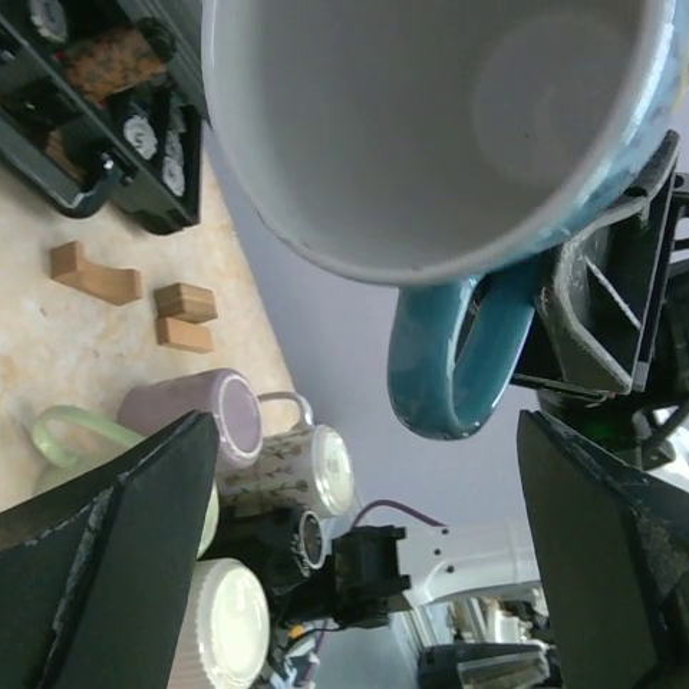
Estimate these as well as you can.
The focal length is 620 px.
How far left/right must the TCP travel to sit in line with the blue mug, in inches?
=> right: 0.6 in
Would the blue mug remain out ahead of the end effector after it moves 0.85 in forward? Answer yes or no.
=> yes
